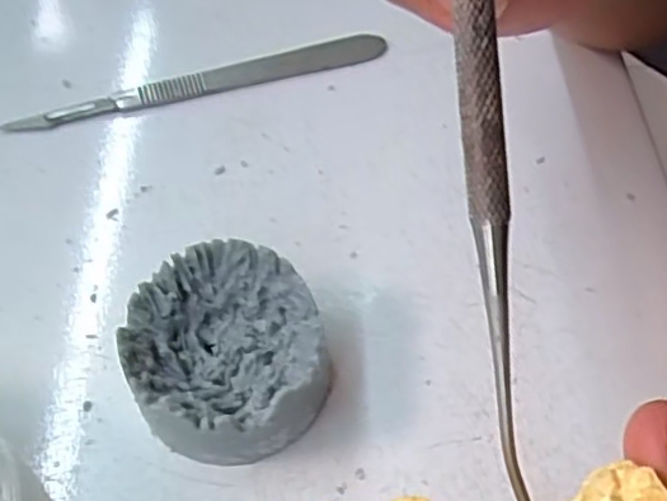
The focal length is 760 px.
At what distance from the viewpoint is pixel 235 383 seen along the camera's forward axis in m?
0.20

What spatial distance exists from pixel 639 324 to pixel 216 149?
5.62 inches

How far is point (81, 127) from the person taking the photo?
0.26m

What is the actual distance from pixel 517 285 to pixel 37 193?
0.511 feet

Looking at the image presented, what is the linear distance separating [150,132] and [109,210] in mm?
36

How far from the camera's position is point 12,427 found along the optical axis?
0.646 feet

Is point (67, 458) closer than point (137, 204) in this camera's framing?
Yes

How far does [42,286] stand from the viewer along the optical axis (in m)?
0.22

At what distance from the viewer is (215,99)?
0.888 ft

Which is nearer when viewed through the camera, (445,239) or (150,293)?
(150,293)

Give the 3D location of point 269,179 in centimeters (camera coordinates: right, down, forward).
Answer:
(-2.1, -2.3, 25.0)

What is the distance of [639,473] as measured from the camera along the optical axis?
0.10 m

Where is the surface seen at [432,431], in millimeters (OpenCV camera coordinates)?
(26, 48, 201)

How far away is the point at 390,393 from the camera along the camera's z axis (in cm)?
20.6

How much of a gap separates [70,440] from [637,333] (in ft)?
0.53

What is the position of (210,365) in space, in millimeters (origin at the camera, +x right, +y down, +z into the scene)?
(-33, 31, 199)

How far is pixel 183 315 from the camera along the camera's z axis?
0.20 meters

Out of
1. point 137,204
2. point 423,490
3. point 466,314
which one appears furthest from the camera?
point 137,204

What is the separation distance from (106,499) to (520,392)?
112 mm

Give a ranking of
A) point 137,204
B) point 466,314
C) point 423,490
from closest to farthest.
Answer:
point 423,490, point 466,314, point 137,204

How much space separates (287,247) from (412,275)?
0.128 ft

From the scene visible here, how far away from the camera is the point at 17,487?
0.614ft

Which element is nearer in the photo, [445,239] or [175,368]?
[175,368]
